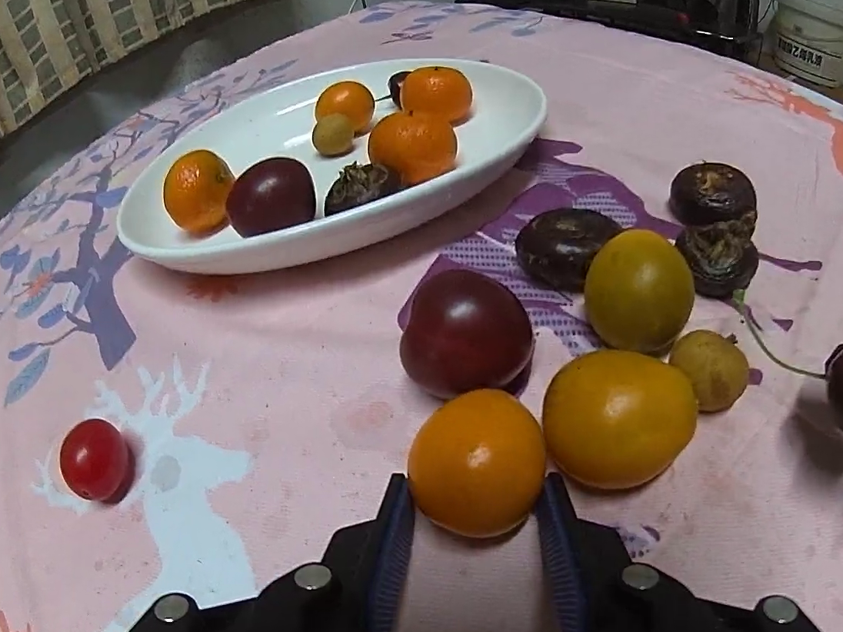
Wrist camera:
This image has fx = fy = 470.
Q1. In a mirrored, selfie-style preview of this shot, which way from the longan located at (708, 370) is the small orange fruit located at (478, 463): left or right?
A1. right

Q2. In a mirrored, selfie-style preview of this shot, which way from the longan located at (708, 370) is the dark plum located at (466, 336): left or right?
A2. right

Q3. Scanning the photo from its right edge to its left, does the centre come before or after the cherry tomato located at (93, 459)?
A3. before

